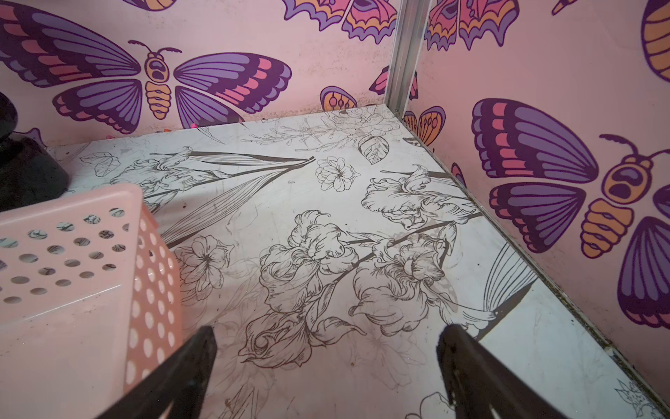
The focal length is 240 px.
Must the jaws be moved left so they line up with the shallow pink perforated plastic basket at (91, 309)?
Yep.
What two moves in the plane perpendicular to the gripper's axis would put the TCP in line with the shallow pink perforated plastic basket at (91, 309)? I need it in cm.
19.0 to the left, then 6.4 down
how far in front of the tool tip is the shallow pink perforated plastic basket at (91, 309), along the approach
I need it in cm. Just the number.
6.9
